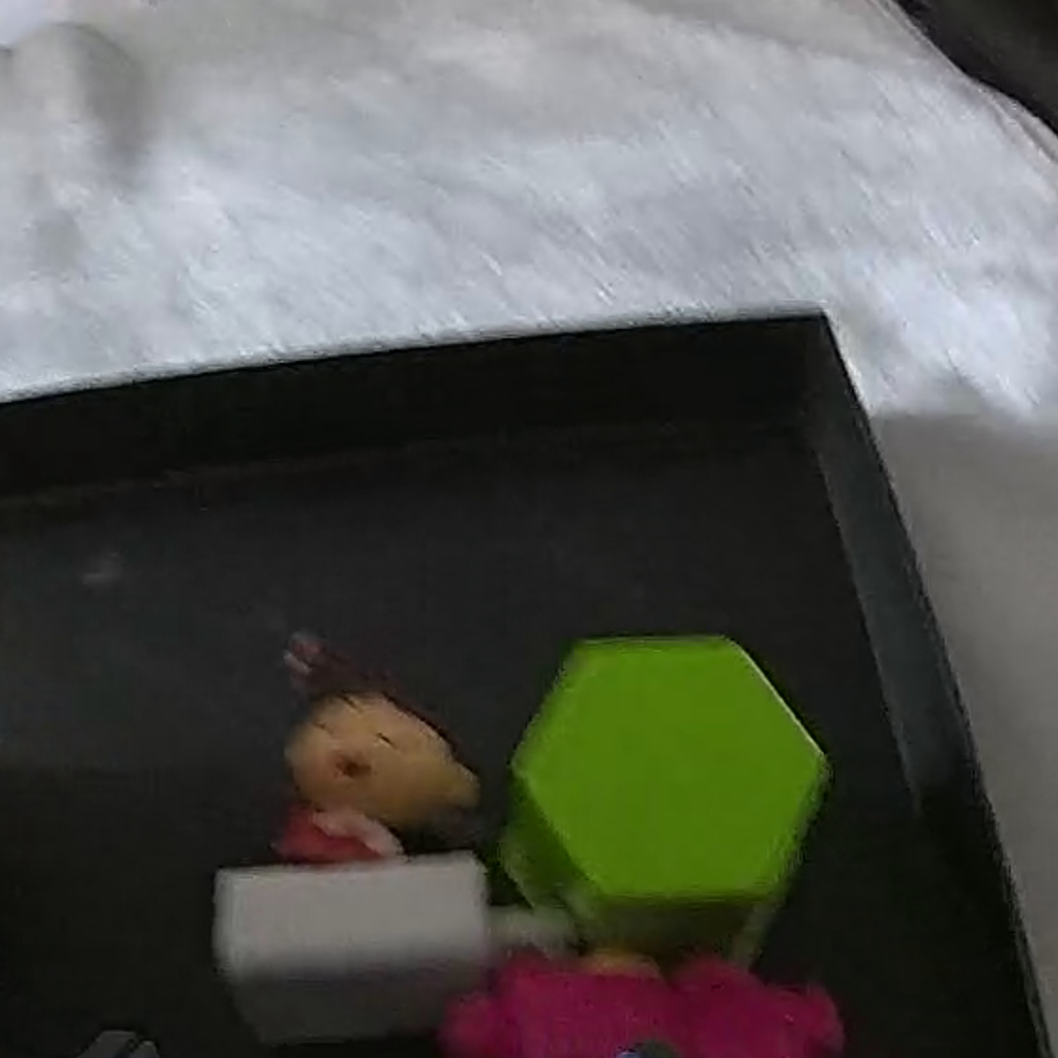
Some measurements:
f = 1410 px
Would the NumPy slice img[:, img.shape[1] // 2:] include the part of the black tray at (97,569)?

no

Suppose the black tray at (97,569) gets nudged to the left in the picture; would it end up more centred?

no

